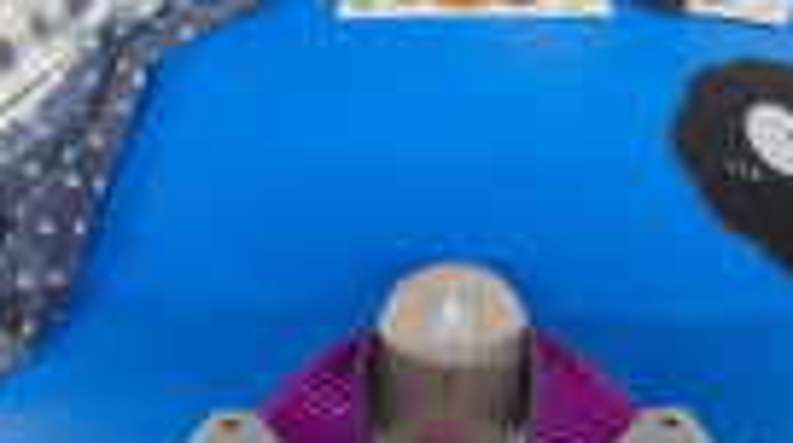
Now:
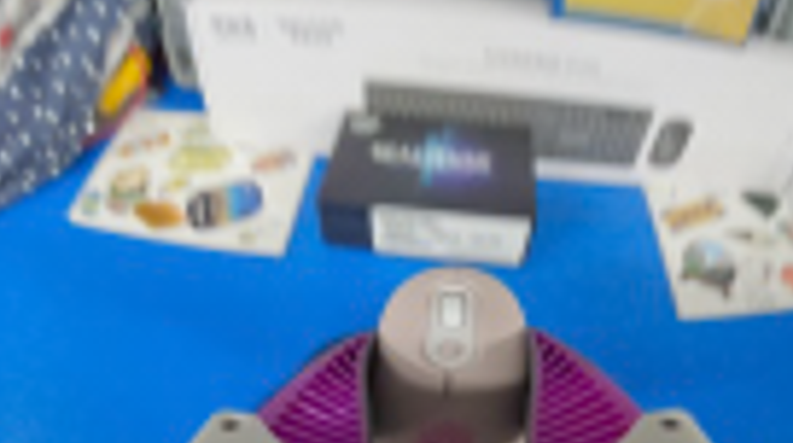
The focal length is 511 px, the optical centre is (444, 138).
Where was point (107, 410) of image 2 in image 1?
[500, 169]
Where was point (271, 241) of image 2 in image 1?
[597, 8]
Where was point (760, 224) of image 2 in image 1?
out of view
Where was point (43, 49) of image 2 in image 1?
out of view
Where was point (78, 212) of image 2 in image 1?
[347, 9]
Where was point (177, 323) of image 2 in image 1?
[543, 75]
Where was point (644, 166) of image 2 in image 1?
out of view
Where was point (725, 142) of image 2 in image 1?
out of view
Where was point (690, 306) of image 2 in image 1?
out of view
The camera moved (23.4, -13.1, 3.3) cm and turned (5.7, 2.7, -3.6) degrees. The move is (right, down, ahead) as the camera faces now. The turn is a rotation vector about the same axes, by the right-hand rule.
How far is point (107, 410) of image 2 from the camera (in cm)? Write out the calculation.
In image 1: (500, 169)
Lens distortion: too large to triangulate
Estimated depth ≈ 23.8 cm
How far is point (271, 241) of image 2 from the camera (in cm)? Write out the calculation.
In image 1: (597, 8)
Lens distortion: too large to triangulate
Estimated depth ≈ 35.8 cm
